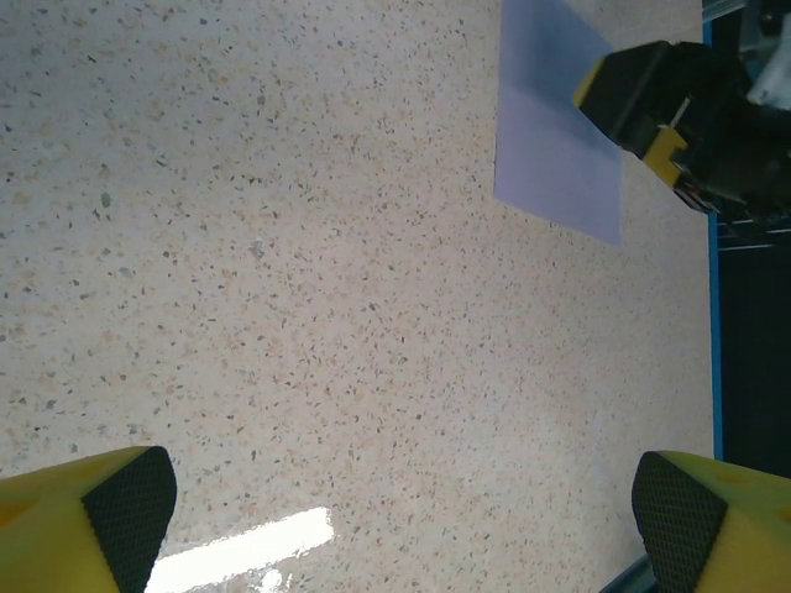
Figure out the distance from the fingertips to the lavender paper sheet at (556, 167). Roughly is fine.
around 0.36 m

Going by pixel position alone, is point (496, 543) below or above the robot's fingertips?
below

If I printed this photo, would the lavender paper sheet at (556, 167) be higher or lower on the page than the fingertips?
higher

